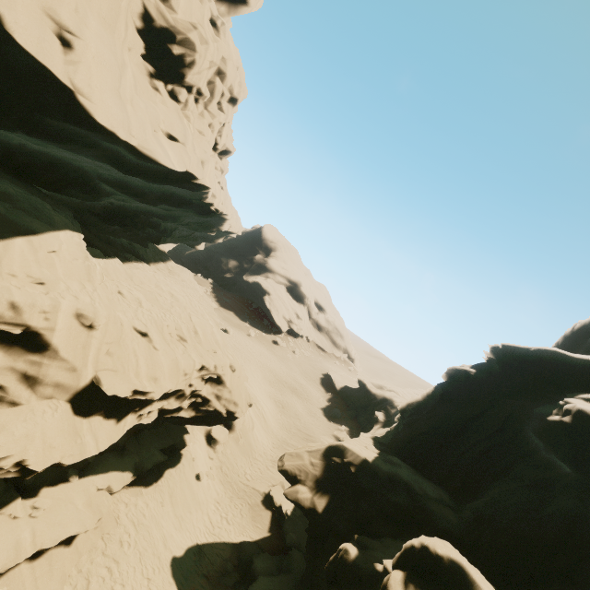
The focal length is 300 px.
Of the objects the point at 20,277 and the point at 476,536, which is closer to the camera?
the point at 20,277

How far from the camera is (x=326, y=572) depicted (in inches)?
448

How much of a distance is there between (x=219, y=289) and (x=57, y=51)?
57196 mm

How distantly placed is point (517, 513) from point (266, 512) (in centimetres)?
1407

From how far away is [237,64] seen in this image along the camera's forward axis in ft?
53.7

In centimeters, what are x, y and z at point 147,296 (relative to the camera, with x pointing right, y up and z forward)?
(-838, -8, 1681)

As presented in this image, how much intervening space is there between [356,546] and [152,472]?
35.1ft

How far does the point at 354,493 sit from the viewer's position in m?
15.0

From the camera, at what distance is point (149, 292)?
1712 centimetres

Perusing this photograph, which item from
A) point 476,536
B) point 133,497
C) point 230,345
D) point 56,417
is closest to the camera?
point 56,417

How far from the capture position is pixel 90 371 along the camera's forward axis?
1035cm

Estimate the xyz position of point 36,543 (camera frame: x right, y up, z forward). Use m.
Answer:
(-8.48, -8.15, 9.68)

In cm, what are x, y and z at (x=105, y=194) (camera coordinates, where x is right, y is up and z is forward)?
(-1122, 592, 1747)

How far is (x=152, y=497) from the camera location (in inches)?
580

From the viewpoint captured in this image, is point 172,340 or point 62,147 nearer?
point 62,147

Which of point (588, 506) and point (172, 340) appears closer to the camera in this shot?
point (588, 506)

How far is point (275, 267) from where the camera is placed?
69000 mm

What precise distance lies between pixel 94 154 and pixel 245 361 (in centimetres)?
3190

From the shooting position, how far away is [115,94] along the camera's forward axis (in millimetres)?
8680

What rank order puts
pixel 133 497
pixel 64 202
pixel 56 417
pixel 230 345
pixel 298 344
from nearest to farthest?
1. pixel 56 417
2. pixel 133 497
3. pixel 64 202
4. pixel 230 345
5. pixel 298 344

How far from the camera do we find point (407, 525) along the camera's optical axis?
13.5 metres

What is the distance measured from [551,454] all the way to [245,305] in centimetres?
5176

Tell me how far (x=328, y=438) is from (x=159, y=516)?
21634 mm
